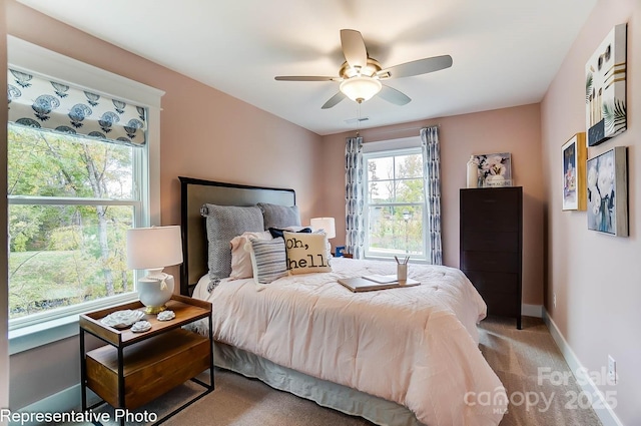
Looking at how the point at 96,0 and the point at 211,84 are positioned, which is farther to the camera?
the point at 211,84

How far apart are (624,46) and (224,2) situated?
7.34 ft

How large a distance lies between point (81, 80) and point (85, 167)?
610 mm

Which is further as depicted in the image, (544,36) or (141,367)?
(544,36)

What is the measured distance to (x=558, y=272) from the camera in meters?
2.90

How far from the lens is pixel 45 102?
75.0 inches

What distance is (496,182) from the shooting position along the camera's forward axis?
366 centimetres

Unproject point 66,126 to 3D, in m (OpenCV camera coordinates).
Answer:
(-1.72, -0.59, 2.00)

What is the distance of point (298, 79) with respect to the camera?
7.27 ft

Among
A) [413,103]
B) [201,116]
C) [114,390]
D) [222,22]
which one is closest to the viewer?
[114,390]

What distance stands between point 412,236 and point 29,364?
4.11 metres

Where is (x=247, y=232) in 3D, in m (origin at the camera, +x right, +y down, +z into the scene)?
(-0.71, 0.19, 2.89)

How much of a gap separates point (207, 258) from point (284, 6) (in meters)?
2.19

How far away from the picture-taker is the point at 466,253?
11.6 feet

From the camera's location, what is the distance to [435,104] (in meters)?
3.59

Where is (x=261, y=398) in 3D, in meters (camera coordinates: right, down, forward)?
(-0.42, 1.31, 2.09)

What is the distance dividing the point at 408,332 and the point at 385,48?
209 cm

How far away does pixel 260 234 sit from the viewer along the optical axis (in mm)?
2926

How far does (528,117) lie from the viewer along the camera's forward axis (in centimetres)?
362

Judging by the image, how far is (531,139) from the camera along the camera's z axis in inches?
142

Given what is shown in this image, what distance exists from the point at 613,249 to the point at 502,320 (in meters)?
2.17

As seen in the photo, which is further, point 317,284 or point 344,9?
point 317,284

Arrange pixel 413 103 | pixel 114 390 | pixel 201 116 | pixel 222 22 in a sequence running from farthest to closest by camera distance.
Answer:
pixel 413 103 > pixel 201 116 > pixel 222 22 > pixel 114 390
